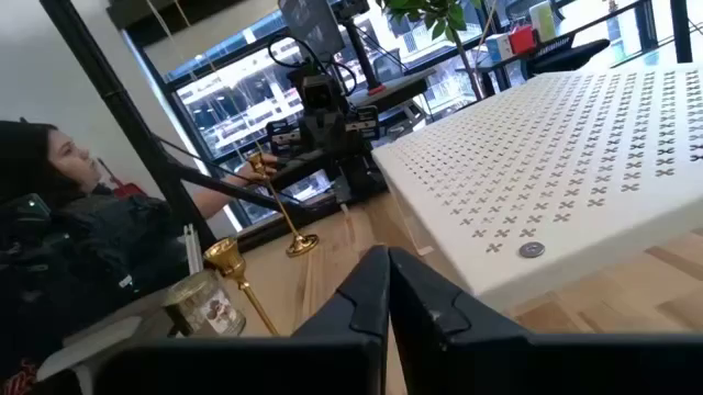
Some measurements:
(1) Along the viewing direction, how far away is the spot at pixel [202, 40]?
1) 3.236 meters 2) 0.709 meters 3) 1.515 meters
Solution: 1)
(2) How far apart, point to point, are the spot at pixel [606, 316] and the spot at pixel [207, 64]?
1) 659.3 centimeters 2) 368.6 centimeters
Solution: 2)
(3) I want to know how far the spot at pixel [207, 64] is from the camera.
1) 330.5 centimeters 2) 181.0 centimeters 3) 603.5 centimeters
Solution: 1)
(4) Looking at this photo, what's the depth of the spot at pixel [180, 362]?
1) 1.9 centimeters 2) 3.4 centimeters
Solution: 2)
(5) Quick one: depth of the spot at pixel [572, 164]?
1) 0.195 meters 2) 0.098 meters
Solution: 1)
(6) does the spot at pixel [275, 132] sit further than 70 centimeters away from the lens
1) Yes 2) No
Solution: 2)
